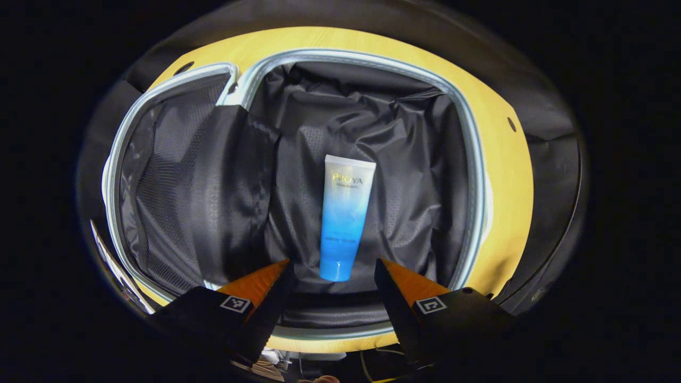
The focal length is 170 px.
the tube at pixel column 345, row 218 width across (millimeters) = 39
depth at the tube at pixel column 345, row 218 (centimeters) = 14.4
